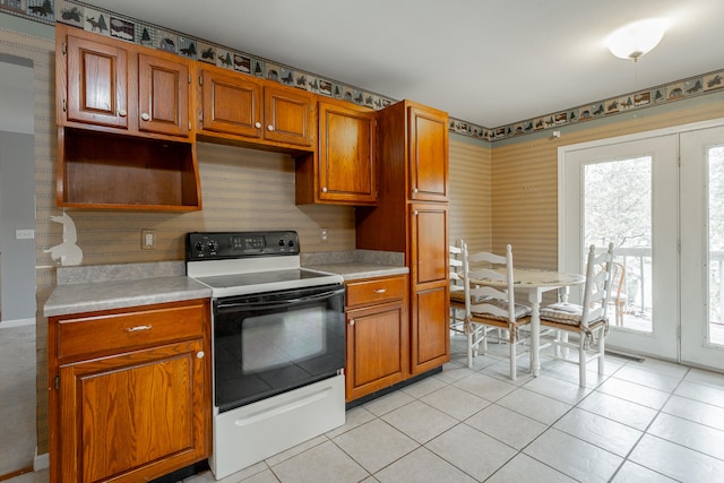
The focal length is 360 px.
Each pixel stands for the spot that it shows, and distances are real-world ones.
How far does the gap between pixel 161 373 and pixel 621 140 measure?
4.25 metres

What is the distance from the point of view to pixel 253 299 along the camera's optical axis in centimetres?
191

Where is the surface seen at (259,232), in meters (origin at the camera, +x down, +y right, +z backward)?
(-0.07, -0.74, -2.60)

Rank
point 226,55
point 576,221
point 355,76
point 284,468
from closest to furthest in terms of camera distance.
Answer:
point 284,468
point 226,55
point 355,76
point 576,221

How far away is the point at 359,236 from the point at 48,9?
8.00 ft

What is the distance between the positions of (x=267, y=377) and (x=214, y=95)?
5.53ft

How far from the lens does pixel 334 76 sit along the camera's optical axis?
3047mm

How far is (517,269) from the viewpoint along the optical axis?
371 cm

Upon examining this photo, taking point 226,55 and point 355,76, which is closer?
point 226,55

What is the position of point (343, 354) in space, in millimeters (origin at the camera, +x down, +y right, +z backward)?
(731, -121, -2324)

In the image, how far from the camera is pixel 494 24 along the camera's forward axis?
2289mm

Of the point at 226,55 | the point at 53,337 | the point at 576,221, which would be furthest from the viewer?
the point at 576,221

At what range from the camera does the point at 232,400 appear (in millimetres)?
1864

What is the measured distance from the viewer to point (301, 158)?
2.79m

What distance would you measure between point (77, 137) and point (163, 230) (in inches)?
26.4

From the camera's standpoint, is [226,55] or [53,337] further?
[226,55]

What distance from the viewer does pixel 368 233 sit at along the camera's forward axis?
122 inches

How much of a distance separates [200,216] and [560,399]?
284cm

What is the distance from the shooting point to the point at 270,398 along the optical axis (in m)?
2.01

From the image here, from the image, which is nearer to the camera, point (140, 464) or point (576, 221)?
point (140, 464)

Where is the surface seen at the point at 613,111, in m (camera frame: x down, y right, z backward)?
(-1.29, 2.49, -3.56)

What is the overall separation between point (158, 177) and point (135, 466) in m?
1.59

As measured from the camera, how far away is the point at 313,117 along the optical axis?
2590 millimetres
